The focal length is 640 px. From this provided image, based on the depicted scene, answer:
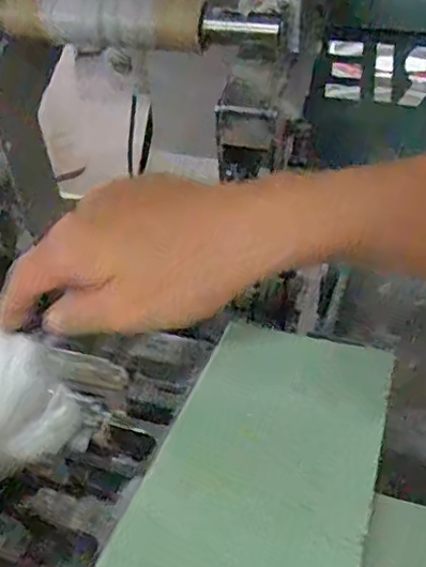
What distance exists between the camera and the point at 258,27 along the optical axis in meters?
0.457

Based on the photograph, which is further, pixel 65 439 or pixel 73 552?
pixel 65 439

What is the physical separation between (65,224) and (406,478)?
0.220 metres

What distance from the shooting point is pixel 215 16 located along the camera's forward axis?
46.5 centimetres

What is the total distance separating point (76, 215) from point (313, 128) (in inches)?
10.74

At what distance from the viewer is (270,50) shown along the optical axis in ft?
1.532

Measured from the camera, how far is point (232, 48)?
1.550 ft

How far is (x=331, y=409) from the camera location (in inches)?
12.05

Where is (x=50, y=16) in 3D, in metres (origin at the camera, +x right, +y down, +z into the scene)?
(-0.124, -0.203, 0.492)

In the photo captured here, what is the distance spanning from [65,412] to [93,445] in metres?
0.023

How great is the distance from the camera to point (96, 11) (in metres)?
0.484

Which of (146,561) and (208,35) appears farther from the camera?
(208,35)

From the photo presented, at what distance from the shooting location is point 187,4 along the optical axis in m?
0.473

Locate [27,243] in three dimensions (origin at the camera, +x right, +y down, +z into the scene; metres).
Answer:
(-0.189, -0.041, 0.644)

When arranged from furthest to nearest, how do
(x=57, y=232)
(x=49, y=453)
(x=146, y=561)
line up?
(x=49, y=453)
(x=57, y=232)
(x=146, y=561)

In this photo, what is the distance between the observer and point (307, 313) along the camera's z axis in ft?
1.165

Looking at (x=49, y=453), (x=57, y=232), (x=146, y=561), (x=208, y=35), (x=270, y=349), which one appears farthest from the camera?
(x=208, y=35)

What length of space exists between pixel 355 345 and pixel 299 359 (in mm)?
39

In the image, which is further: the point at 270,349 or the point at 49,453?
the point at 270,349

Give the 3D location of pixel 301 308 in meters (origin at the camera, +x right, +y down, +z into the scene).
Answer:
(0.049, 0.014, 0.358)

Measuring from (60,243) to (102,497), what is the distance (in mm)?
112

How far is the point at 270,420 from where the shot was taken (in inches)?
11.63

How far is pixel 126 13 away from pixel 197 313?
1.021ft
